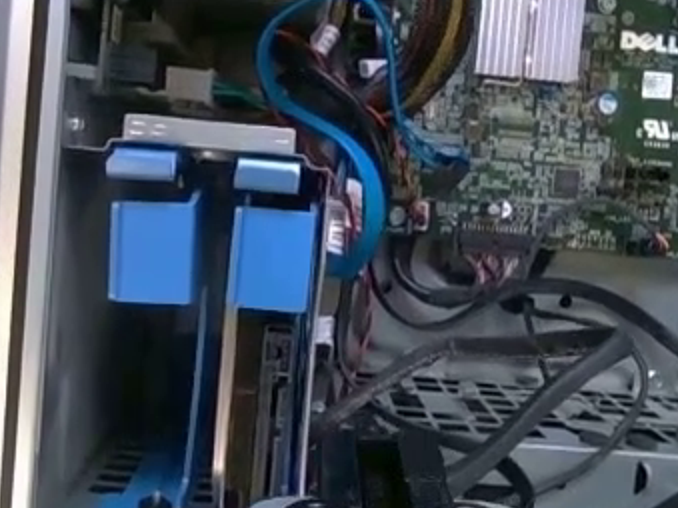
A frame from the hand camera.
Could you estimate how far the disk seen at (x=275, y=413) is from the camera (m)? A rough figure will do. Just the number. 0.21
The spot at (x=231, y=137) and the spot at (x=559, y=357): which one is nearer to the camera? spot at (x=231, y=137)
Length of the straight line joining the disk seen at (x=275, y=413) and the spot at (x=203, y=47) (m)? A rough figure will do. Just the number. 0.17
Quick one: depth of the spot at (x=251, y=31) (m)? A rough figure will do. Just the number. 0.33
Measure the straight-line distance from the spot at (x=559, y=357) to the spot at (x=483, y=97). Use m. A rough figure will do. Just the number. 0.12
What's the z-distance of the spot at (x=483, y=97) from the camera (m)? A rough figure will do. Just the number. 0.34
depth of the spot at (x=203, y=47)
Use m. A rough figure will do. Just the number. 0.32
